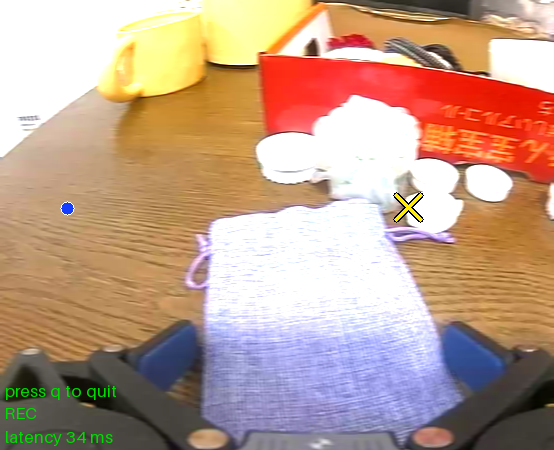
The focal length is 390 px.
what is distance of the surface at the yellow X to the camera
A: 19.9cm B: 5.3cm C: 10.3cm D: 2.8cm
A
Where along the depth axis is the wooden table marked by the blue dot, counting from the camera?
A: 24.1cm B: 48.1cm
A
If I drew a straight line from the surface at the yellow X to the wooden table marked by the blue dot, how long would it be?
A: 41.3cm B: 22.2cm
B
